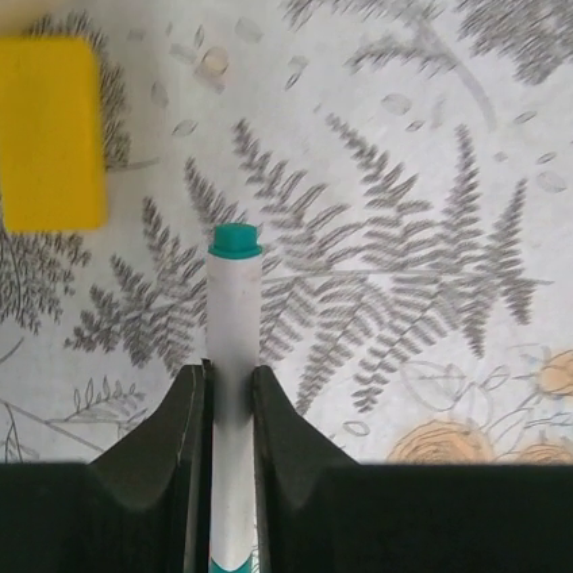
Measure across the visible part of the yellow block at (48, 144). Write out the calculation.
True size ≈ 5.0 cm
Edges: (41, 36), (55, 231)
Size in pixels = √((55 − 41)² + (231 − 36)²) = 196 px
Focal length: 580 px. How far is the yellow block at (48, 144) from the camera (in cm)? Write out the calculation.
Distance from the camera = focal length × true size / size in pixels = 580 × 5.0 / 196 = 14.8 cm
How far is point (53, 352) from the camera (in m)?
0.188
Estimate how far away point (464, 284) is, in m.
0.197
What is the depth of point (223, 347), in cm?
14.1
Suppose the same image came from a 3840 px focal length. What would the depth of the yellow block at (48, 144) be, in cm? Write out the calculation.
Distance from the camera = focal length × true size / size in pixels = 3840 × 5.0 / 196 = 98.0 cm
